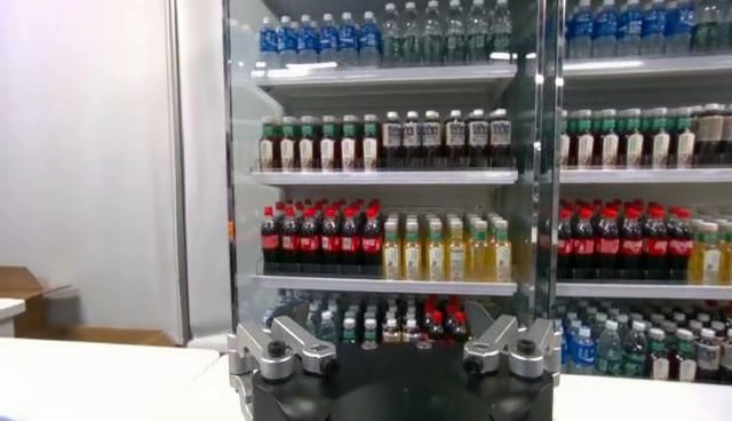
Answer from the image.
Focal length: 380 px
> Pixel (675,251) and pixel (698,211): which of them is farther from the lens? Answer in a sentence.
I'd go with pixel (698,211).
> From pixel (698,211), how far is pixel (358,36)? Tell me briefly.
Looks like 4.6 ft.
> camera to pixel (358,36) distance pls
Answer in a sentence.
I'd estimate 4.2 ft.
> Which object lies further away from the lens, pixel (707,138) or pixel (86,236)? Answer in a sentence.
That would be pixel (86,236).
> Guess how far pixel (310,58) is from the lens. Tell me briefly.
Depth: 4.3 ft.
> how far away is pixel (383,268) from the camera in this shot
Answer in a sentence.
Pixel (383,268) sits about 4.2 ft away.
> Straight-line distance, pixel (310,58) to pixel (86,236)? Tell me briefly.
5.4 ft or so.
